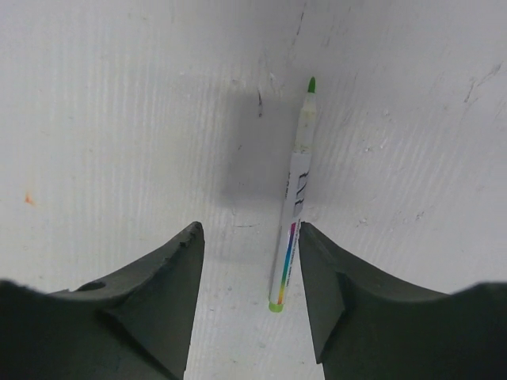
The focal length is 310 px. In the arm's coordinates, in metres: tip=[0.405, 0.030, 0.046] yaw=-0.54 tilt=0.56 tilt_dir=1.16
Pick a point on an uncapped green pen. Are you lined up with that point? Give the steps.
Uncapped green pen: pixel (291, 206)
Going straight down, the gripper lands at: (256, 208)
Error right in the image ≈ 0.020 m
Error up in the image ≈ 0.002 m
Image right, in the arm's axes = (cos(yaw), sin(yaw)) = (cos(-0.54), sin(-0.54)) = (0.858, -0.514)
Image up, in the arm's axes = (-sin(yaw), cos(yaw)) = (0.514, 0.858)
Move = error right × image right + error up × image up = 0.020 × (0.858, -0.514) + 0.002 × (0.514, 0.858) = (0.018, -0.009) m
Goal = tip + move = (0.405, 0.030) + (0.018, -0.009) = (0.423, 0.021) m
Length of the move = √(0.018² + (-0.009)²) = 0.02012 m
Lined up (within 0.02 m)? 0.02012 ≥ 0.02, so no
